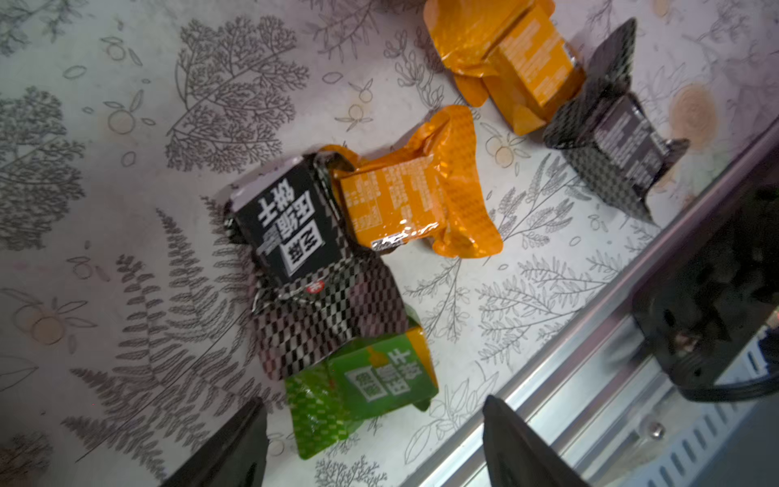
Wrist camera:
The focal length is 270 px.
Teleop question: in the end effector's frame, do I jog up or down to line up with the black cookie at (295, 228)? For pointing at the black cookie at (295, 228), the required vertical shift in the gripper frame is up.
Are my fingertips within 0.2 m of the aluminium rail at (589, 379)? yes
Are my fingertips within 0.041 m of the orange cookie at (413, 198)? no
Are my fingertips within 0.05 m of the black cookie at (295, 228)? no
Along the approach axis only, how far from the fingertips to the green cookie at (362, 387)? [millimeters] The along-axis distance from the fingertips to the green cookie at (362, 387) works out to 10 mm.
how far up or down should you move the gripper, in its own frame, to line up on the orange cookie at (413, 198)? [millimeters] For the arm to point straight at the orange cookie at (413, 198), its up/down shift in the gripper's frame is 56 mm up.
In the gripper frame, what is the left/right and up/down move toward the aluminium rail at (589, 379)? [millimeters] To line the gripper up with the aluminium rail at (589, 379) in its own frame, it should move 117 mm to the right and 39 mm down.
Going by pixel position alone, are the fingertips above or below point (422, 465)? In the picture, the fingertips are above point (422, 465).
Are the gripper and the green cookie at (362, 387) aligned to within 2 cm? yes
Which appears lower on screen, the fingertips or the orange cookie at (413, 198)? The fingertips are lower in the camera image.
